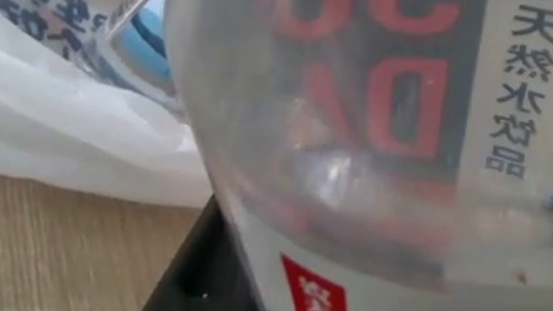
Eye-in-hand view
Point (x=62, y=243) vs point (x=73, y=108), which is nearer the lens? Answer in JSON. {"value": "point (x=73, y=108)"}
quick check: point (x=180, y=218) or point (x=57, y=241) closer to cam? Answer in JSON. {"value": "point (x=57, y=241)"}
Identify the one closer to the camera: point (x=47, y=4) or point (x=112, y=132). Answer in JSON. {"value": "point (x=112, y=132)"}
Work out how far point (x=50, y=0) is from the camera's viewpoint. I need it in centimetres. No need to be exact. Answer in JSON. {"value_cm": 34}
